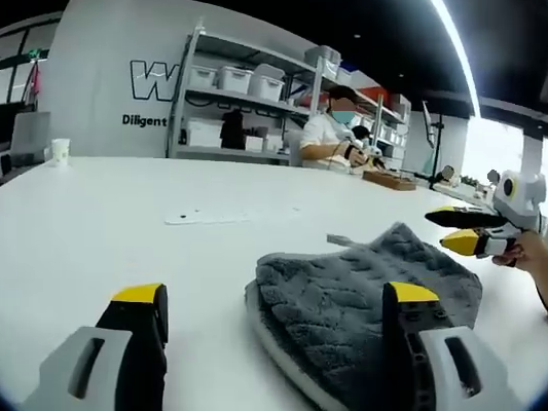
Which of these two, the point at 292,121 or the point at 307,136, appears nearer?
the point at 307,136

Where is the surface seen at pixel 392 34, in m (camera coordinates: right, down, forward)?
(1.699, -2.378, 2.010)

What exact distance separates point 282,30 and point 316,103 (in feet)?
4.564

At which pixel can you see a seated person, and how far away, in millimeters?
[325, 135], 1420 millimeters

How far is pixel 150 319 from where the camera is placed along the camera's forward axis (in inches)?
2.76

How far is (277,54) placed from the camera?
196.5 centimetres

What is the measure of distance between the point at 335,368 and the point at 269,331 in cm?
5.0

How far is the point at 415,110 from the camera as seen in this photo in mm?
4435

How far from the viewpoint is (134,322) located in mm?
65

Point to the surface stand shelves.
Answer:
(238,99)

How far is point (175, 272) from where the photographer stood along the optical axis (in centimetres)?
18.5

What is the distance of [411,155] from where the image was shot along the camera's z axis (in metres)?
4.552

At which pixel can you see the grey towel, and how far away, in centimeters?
(366, 300), 13.8 centimeters

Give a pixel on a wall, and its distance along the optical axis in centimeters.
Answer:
(104, 78), 148.6 centimeters

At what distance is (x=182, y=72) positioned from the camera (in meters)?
1.940

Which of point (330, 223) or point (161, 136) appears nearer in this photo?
point (330, 223)

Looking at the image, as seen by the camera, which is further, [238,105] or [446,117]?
[446,117]

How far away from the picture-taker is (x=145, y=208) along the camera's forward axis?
310mm

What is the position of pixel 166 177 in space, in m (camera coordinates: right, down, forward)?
(-0.283, -0.071, 0.517)

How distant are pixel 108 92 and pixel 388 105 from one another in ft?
17.027

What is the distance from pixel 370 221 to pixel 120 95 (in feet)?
8.429
